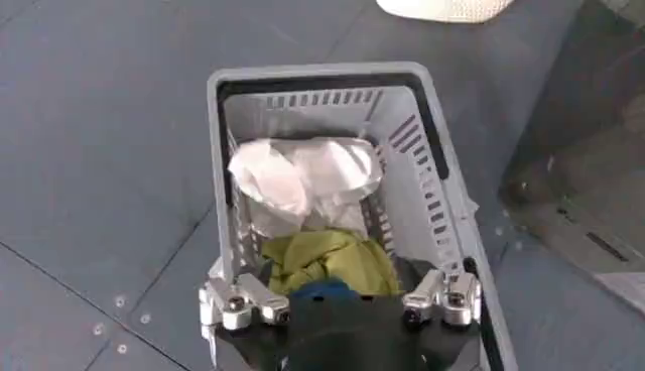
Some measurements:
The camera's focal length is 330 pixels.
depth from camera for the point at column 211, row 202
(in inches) Its depth is about 28.2 inches.
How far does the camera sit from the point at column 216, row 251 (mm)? I'd estimate 681 millimetres.
